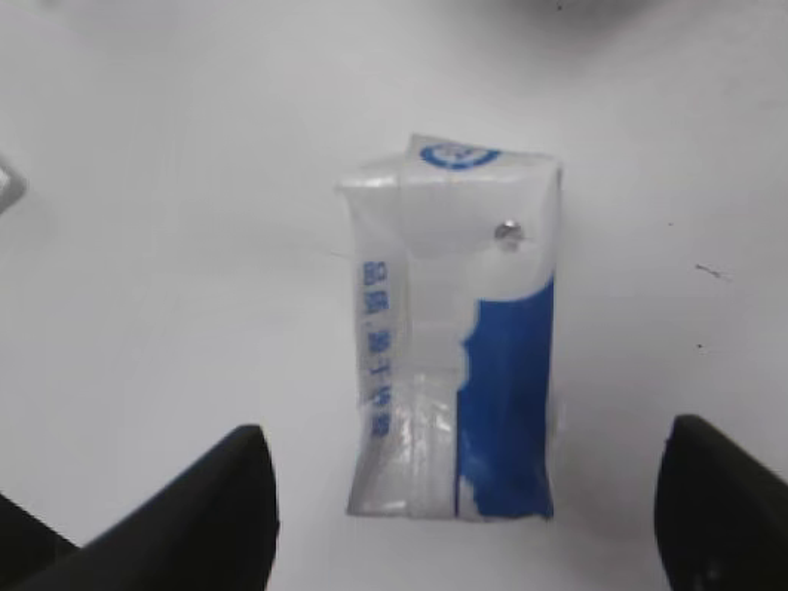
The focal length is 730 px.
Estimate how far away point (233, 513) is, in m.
0.102
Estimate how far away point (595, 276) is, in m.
0.211
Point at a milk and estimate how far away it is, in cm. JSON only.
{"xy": [451, 334], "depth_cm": 11.7}
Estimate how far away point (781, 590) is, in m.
0.081
